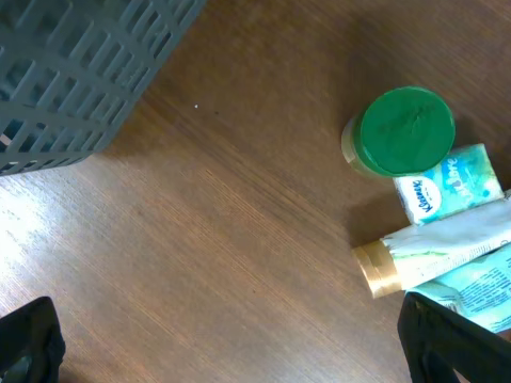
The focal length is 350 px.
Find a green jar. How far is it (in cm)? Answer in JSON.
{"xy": [397, 138], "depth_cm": 25.2}
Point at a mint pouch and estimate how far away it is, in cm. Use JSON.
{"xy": [457, 186], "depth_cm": 29.7}
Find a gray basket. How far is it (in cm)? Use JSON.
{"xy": [20, 78], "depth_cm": 18.5}
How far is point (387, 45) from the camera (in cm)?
33.1
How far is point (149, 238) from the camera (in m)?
0.372
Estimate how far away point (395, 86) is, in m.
0.332
